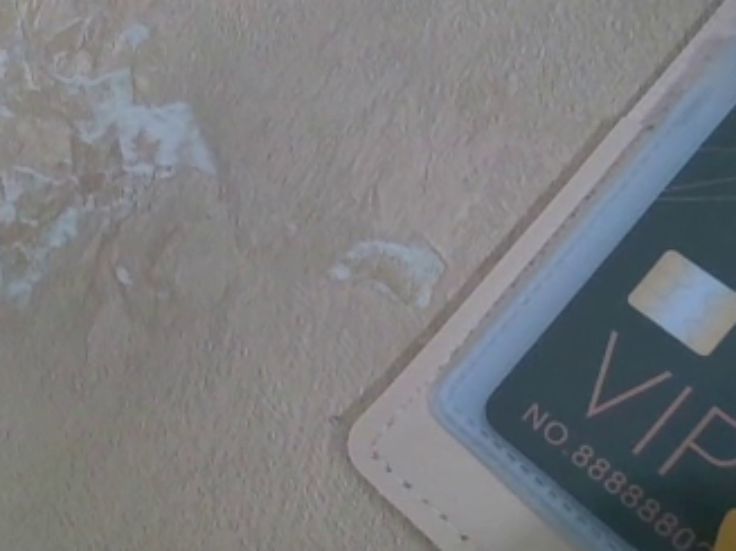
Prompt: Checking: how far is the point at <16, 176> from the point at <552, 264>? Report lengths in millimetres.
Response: approximately 84 millimetres

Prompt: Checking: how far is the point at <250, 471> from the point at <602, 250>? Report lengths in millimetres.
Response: approximately 55 millimetres

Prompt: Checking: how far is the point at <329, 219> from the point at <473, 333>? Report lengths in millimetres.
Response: approximately 26 millimetres

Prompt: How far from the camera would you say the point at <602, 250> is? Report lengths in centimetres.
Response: approximately 11.8 centimetres

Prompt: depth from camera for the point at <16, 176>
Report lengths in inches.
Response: approximately 5.4 inches

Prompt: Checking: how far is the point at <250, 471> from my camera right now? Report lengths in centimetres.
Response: approximately 12.1 centimetres

